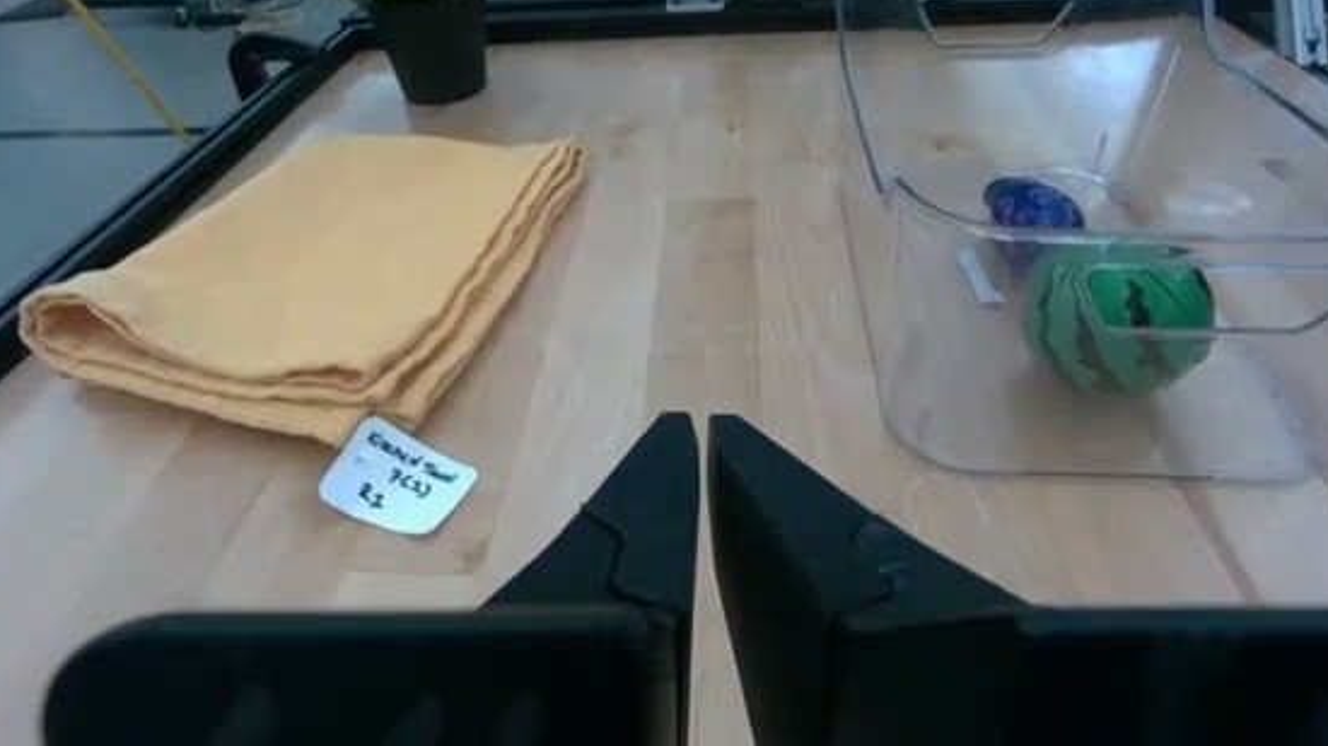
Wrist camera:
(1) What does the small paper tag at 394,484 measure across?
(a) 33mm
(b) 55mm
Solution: a
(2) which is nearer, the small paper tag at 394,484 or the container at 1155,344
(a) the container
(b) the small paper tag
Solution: a
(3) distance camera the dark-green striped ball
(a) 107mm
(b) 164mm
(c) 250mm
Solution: c
